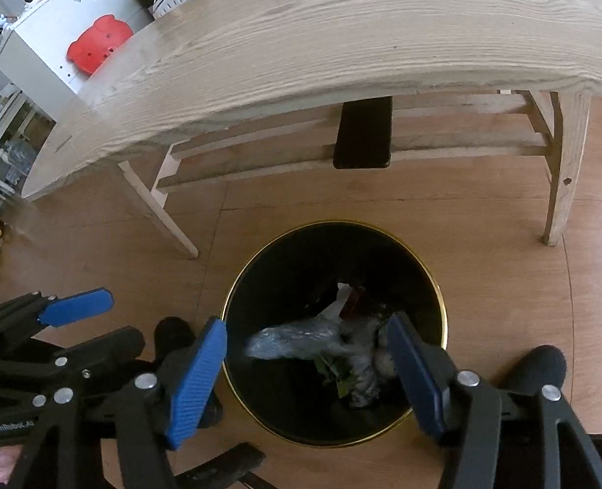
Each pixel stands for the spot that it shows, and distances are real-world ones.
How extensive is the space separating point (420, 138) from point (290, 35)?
247 mm

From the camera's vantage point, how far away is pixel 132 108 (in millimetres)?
271

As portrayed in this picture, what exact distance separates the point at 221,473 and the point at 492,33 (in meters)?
0.634

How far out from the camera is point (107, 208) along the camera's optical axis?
1046mm

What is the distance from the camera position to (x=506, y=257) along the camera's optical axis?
1.562 feet

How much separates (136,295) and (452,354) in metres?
0.808

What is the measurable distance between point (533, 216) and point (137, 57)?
0.806 meters

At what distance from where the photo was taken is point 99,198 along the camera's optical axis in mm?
1116

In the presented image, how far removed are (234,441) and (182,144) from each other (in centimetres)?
63.8

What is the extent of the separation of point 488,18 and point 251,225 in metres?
0.640

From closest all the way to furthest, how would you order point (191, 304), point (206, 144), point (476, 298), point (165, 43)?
1. point (165, 43)
2. point (476, 298)
3. point (206, 144)
4. point (191, 304)

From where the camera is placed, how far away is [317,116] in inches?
18.62

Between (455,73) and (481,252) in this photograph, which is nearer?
(455,73)

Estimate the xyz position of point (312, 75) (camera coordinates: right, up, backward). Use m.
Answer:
(0.007, 0.109, -0.173)

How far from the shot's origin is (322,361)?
1.568 ft

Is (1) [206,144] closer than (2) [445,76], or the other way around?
(2) [445,76]

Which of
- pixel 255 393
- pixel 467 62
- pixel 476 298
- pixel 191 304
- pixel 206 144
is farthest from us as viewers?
pixel 191 304

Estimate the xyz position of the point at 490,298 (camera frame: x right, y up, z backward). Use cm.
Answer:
(34.0, -9.7, -46.1)

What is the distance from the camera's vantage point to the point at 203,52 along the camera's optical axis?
26.4cm

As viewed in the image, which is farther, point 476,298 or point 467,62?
point 476,298

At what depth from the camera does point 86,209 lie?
3.731 ft

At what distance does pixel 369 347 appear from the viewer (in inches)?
17.30

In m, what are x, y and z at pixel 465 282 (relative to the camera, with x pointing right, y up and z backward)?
(0.299, -0.069, -0.491)
